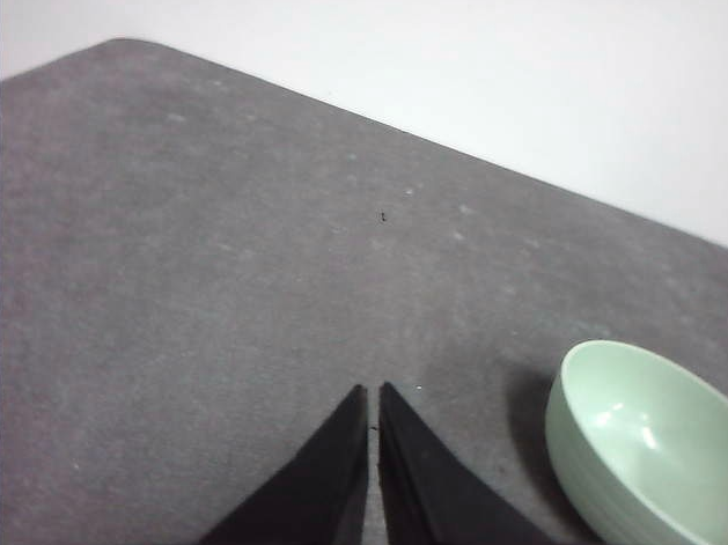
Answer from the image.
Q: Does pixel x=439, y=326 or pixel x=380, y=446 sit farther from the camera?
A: pixel x=439, y=326
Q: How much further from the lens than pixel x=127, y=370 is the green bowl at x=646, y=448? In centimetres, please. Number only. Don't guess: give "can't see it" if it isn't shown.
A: 6.4
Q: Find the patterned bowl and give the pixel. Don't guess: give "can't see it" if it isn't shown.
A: can't see it
